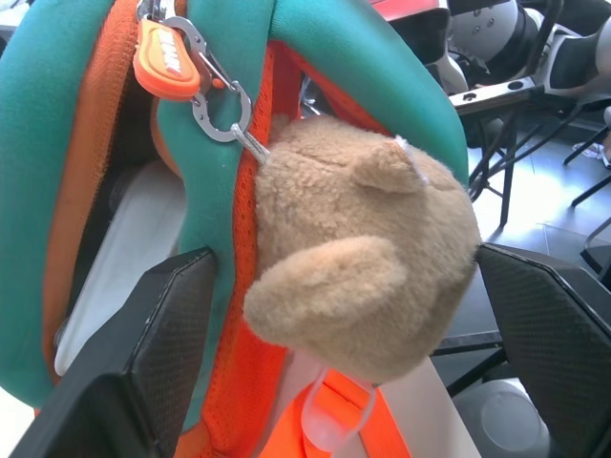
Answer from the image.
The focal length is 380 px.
the beige plush toy near (368, 248) observed depth (centimeters): 8.2
